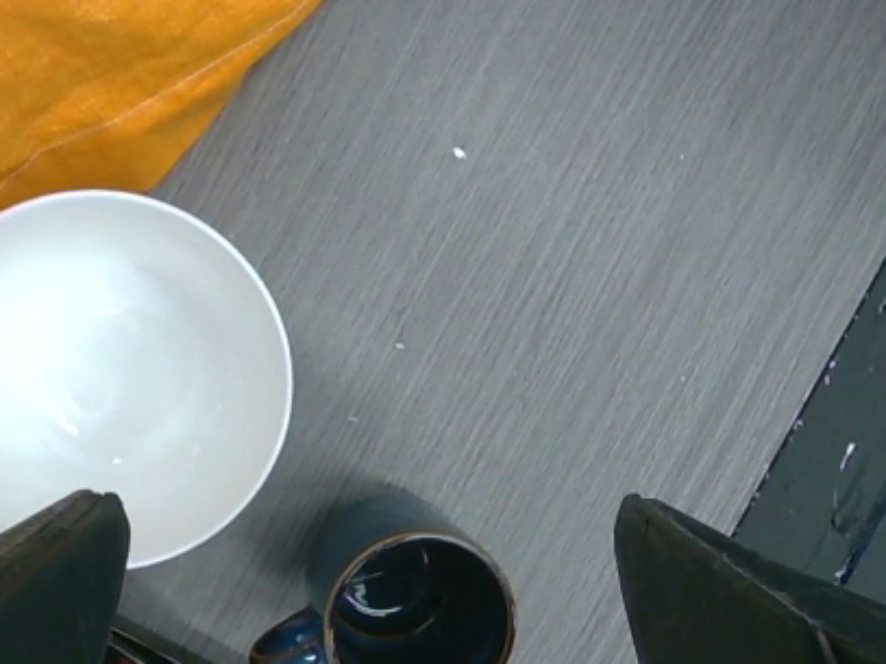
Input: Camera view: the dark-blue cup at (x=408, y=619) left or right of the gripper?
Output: right
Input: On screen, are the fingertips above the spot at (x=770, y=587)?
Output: yes
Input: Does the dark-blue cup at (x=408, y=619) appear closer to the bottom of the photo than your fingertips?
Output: yes
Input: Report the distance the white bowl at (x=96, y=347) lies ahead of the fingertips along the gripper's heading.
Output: 13.3 centimeters
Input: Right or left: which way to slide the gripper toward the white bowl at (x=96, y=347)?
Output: left
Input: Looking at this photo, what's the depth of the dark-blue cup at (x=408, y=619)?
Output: 33.2 centimeters
